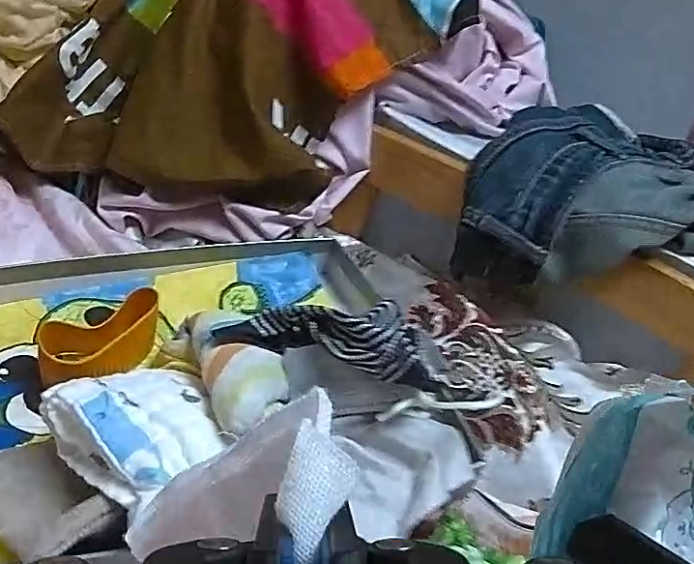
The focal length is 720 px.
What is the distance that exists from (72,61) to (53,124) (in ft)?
0.21

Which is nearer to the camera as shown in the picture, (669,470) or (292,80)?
(669,470)

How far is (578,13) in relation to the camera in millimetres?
2818

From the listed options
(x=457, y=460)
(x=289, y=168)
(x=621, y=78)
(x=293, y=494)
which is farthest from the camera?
(x=621, y=78)

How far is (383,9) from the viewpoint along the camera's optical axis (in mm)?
670

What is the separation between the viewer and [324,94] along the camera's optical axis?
0.65 meters

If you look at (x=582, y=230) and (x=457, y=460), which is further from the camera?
(x=582, y=230)

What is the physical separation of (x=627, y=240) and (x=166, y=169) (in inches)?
15.33

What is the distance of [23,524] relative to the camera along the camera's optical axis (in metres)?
0.34

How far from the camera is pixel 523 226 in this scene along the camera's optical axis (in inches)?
22.20

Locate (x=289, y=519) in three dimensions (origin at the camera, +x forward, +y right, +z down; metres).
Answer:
(0.125, -0.010, 0.043)

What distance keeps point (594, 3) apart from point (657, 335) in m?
2.63

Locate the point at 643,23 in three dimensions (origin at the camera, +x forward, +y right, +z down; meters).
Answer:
(2.679, 1.225, -1.079)

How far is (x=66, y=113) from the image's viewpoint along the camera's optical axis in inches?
25.80

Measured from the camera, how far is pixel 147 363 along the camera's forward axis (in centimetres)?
47.9

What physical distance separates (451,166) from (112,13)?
1.198 ft

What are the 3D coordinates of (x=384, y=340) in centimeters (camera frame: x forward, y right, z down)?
(41.1, 2.1, 3.3)

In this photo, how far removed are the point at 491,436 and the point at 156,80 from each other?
42.2cm

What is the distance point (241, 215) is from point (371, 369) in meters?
0.26

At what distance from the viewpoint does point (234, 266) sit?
0.58 meters

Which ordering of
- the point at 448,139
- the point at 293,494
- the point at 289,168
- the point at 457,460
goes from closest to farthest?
1. the point at 293,494
2. the point at 457,460
3. the point at 289,168
4. the point at 448,139

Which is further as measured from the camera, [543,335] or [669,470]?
[543,335]

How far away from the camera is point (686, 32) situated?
2.59m
